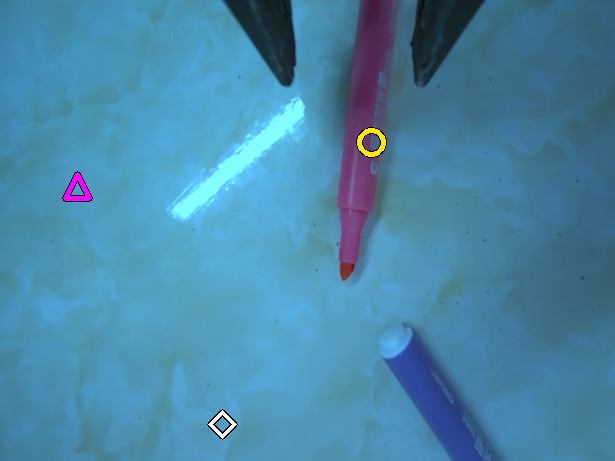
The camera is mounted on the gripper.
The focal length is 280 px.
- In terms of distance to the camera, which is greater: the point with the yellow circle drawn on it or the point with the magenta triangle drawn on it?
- The point with the magenta triangle drawn on it
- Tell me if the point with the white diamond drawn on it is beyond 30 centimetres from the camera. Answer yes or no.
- No
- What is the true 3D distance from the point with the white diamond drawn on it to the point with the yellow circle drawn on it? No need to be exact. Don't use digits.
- Thirteen centimetres
